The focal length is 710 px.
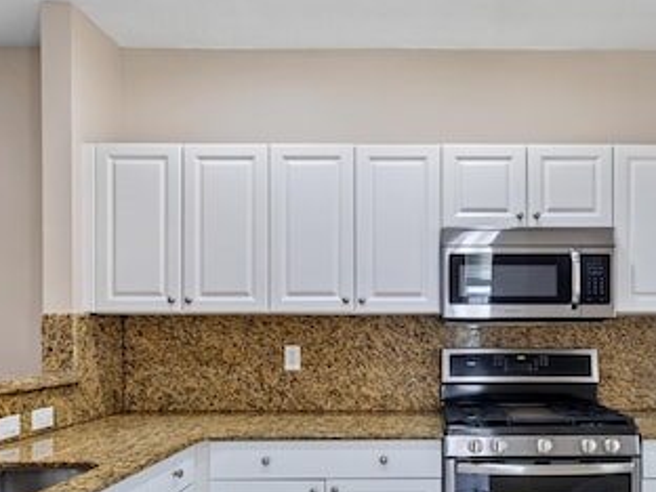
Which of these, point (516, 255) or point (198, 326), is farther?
point (198, 326)

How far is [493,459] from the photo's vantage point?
8.53 feet

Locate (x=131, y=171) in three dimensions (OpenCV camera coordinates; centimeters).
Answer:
(-83, -31, 331)

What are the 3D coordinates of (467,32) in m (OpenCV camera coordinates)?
(0.65, -0.97, 3.30)

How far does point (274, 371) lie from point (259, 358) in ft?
0.31

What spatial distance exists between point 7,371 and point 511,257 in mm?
2480

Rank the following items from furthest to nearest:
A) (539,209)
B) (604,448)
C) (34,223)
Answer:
1. (34,223)
2. (539,209)
3. (604,448)

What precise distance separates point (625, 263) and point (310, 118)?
165 cm

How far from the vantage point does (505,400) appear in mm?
3198

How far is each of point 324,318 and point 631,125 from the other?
1.77 meters

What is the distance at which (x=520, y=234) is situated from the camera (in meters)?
2.98

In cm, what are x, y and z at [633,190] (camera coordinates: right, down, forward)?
(134, -25, 299)

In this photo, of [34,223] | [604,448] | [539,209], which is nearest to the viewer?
[604,448]

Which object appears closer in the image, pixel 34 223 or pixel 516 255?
pixel 516 255

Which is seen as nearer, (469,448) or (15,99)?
(469,448)

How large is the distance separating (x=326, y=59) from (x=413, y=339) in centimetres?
142

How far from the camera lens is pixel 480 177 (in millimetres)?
3081

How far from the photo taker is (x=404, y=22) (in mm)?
3246

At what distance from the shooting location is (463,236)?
3.00 meters

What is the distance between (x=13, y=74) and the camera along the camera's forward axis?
12.4 feet

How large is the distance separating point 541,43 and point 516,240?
1.03 meters

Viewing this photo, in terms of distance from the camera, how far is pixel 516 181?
10.0ft

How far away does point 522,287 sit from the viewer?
2.94m
